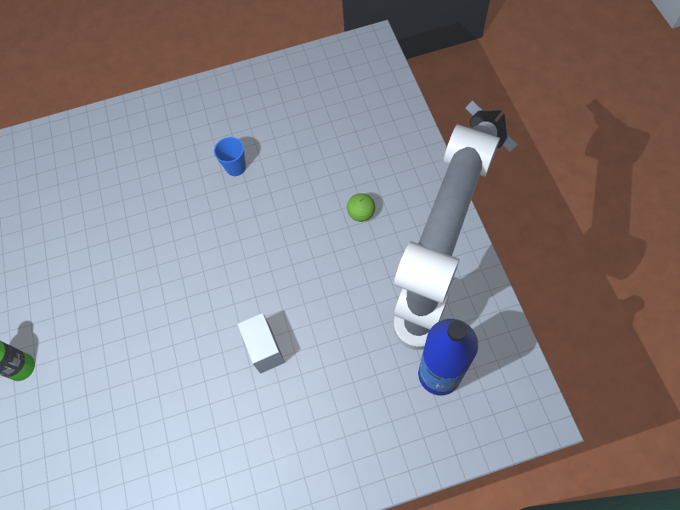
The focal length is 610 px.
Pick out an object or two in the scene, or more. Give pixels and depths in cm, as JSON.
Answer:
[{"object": "block", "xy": [261, 343], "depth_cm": 120.5}]

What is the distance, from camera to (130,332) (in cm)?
132.4

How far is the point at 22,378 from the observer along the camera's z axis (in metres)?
1.287

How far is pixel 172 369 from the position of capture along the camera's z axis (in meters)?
1.285

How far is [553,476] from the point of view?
6.005 ft

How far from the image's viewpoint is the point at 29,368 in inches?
50.63

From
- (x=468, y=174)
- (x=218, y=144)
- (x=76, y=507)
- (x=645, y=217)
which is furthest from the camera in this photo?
(x=645, y=217)

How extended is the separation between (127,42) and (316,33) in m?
0.829

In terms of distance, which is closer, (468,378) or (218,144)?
(468,378)

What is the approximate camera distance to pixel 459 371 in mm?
1040

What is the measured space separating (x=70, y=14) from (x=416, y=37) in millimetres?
1566

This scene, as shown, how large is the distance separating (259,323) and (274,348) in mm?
62

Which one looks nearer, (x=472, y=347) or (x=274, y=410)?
(x=472, y=347)

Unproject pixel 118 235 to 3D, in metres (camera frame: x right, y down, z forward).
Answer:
(-0.520, -0.047, 1.424)

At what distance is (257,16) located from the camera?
8.718 feet

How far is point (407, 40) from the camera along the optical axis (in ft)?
7.904

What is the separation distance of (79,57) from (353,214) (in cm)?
187.3

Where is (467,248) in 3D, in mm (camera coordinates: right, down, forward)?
(285, -14, 1358)
